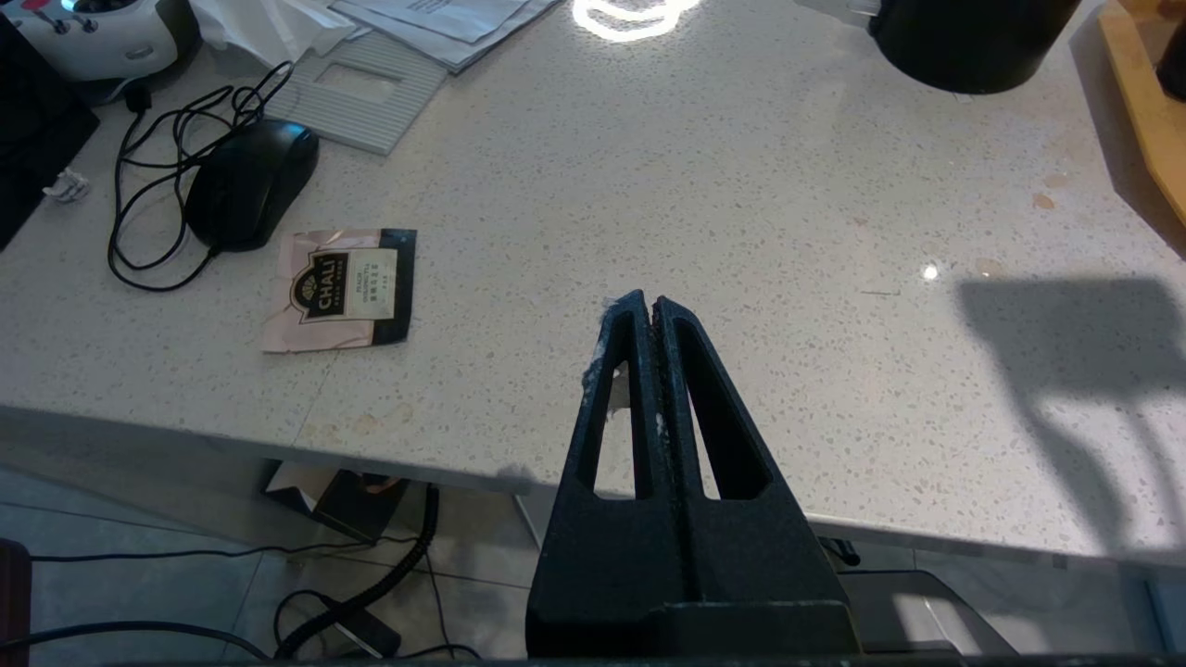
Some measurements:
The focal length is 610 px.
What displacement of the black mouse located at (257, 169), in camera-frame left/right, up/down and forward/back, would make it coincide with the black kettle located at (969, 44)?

Right 0.509 meters, up 0.106 meters and forward 0.043 meters

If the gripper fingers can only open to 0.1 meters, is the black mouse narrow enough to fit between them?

Yes

